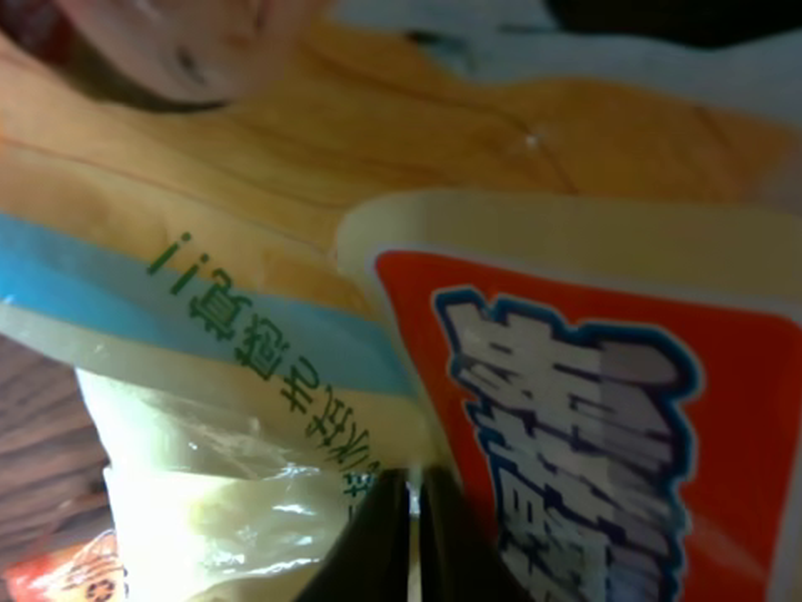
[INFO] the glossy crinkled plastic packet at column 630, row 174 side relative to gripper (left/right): right
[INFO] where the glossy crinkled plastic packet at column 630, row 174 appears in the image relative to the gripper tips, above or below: above
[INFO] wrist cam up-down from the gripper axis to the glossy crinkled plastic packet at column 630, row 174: 0.052 metres up
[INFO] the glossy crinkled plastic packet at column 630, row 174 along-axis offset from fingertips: 0.020 metres
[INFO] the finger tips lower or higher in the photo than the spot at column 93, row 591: higher
